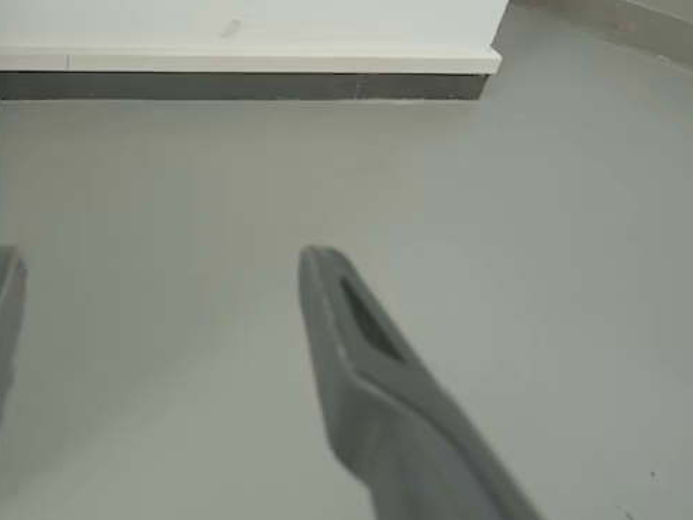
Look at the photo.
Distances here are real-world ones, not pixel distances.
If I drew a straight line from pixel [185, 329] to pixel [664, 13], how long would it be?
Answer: ~1042 millimetres
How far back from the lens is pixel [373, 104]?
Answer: ~1037 millimetres
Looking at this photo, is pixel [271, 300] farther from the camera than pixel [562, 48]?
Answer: No
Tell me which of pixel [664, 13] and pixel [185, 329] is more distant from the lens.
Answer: Pixel [664, 13]
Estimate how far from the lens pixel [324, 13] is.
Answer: ~922 millimetres
